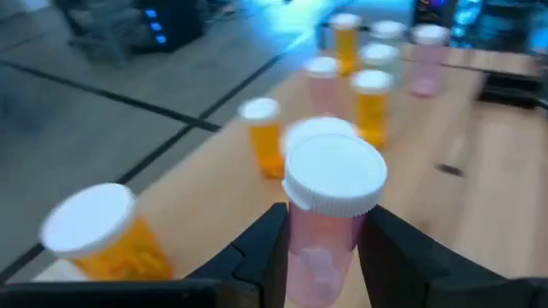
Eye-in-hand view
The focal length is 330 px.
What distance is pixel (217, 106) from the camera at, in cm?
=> About 230.7 cm.
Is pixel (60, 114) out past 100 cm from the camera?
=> Yes.
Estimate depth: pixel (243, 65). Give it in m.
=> About 2.726 m.
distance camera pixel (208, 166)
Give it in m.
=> About 0.292 m.
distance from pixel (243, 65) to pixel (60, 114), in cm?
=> About 147.5 cm.
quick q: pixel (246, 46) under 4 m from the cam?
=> Yes.
